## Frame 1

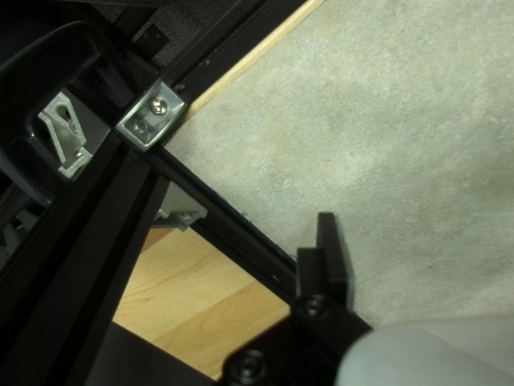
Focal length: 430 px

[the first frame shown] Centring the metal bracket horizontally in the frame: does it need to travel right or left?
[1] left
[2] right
[2]
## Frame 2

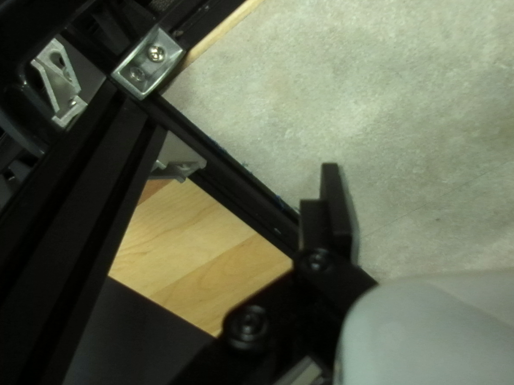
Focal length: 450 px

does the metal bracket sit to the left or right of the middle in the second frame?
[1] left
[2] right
[1]
